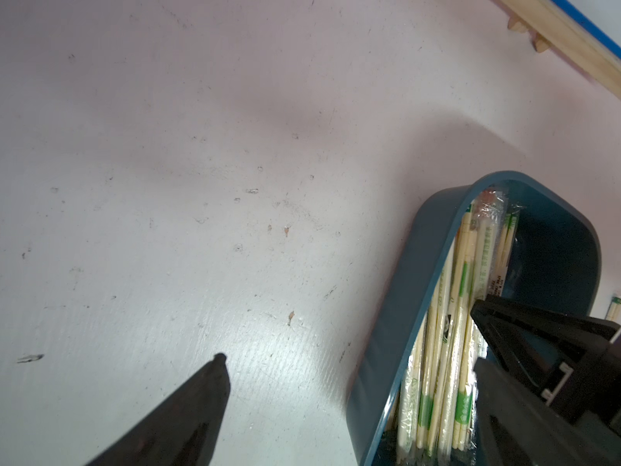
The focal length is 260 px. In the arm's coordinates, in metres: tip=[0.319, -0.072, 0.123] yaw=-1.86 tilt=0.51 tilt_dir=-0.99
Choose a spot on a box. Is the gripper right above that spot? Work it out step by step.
Box: pixel (409, 282)
Going straight down, the gripper lands at: (297, 288)
Error right in the picture ~ 0.076 m
Error up in the picture ~ 0.006 m
Picture right, in the arm's axes = (cos(yaw), sin(yaw)) = (cos(-1.86), sin(-1.86)) = (-0.285, -0.958)
Picture up, in the arm's axes = (-sin(yaw), cos(yaw)) = (0.958, -0.285)
Move = error right * picture right + error up * picture up = 0.076 * (-0.285, -0.958) + 0.006 * (0.958, -0.285) = (-0.016, -0.075) m
New position = tip + move = (0.319, -0.072) + (-0.016, -0.075) = (0.303, -0.147) m
Length of the move = sqrt((-0.016)**2 + (-0.075)**2) = 0.077 m
Lined up (within 0.02 m)? 0.077 >= 0.02, so no
